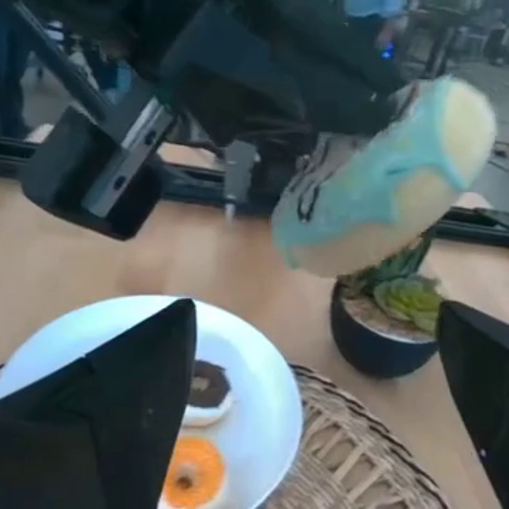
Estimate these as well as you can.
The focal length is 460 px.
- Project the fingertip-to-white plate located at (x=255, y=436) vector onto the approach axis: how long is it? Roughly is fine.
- 15 cm.
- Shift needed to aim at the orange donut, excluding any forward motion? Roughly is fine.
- Left: 6 cm; down: 15 cm.
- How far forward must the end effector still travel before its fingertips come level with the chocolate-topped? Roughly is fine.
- 17 cm.
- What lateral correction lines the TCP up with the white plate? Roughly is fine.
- Left: 2 cm.
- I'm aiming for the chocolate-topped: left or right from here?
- Left.
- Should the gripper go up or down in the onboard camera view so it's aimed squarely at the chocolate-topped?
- Down.
